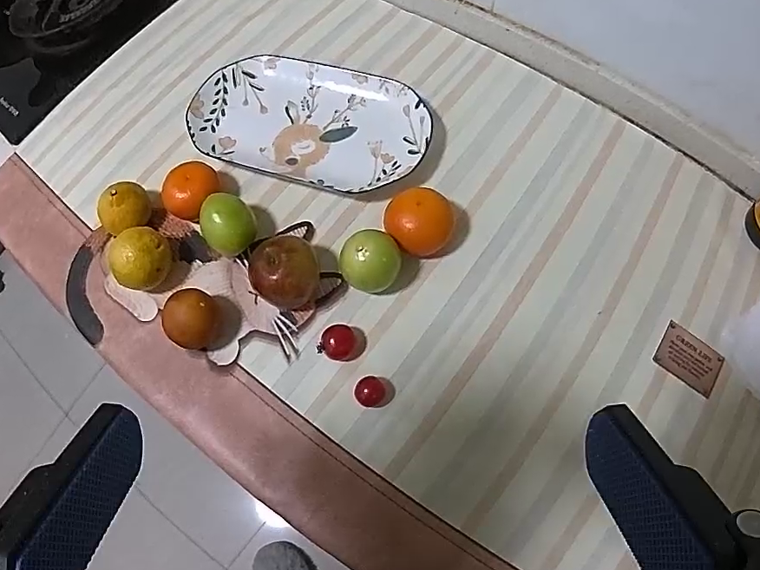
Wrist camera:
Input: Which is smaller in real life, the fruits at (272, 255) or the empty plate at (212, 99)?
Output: the fruits
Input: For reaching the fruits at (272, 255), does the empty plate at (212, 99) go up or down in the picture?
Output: down
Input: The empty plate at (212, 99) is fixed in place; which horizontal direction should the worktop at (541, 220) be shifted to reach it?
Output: left
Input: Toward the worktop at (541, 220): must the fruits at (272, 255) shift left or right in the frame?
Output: right
